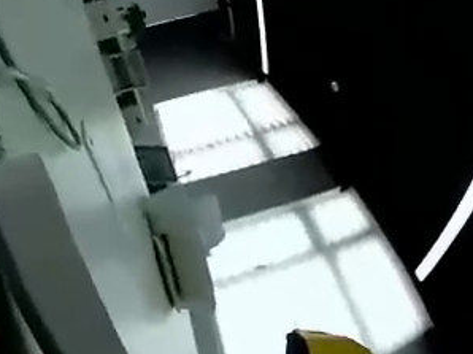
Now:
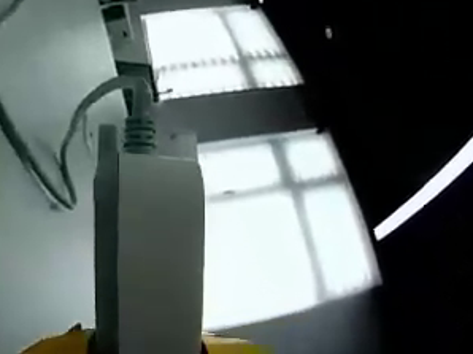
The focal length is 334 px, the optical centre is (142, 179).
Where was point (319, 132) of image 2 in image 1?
[343, 190]
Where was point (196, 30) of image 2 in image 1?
[207, 111]
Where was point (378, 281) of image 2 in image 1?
[429, 325]
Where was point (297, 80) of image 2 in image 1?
[313, 143]
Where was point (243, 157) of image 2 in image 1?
[271, 229]
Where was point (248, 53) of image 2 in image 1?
[261, 126]
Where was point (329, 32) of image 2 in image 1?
[335, 85]
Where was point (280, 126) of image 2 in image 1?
[303, 192]
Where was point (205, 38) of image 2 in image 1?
[217, 118]
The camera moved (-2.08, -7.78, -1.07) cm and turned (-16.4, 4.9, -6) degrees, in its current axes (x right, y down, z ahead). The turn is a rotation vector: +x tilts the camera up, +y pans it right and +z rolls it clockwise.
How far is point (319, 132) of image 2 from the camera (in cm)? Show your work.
Same point in image 1: (343, 190)
Lens distortion: too large to triangulate
Estimated depth: about 309.5 cm
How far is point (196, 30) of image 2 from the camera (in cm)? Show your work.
Same point in image 1: (207, 111)
Lens distortion: too large to triangulate
Estimated depth: about 405.0 cm
